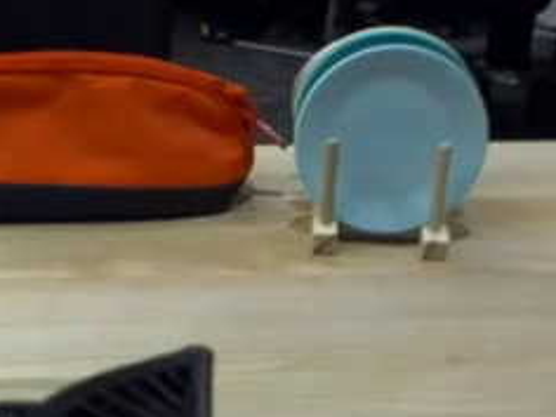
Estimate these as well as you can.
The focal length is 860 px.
### Let me check the distance from the spot at 500,210 to the spot at 484,368. I need it in centimetres.
17.2

### From this vantage point, how far off is the spot at 227,265? I need it in centimetres.
53.0

### Give the 3D distance separating the spot at 246,34 and the spot at 55,241. I need it in centimetres.
302.4

